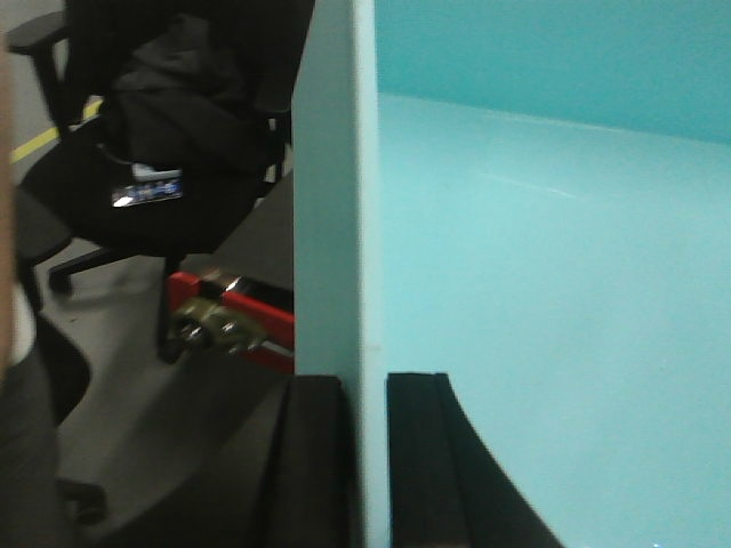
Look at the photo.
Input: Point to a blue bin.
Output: (549, 285)
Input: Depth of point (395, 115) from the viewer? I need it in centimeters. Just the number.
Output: 24.9
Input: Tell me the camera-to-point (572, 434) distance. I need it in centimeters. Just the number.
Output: 21.1
